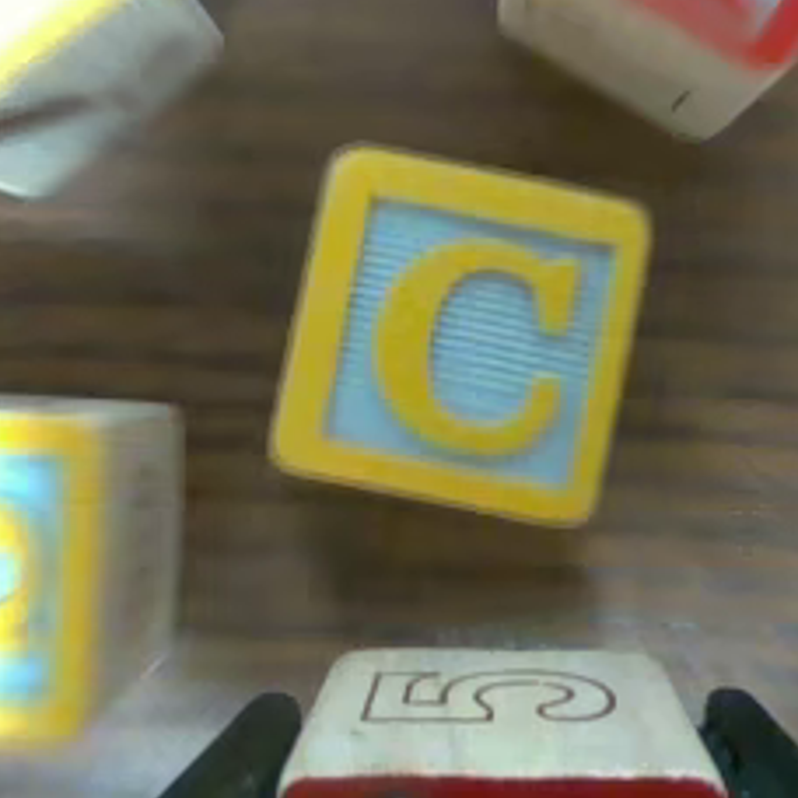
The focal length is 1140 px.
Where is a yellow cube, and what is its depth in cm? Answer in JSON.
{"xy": [470, 267], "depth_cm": 10.3}
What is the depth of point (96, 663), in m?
0.103
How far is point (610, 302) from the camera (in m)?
0.104
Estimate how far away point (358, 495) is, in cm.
13.3
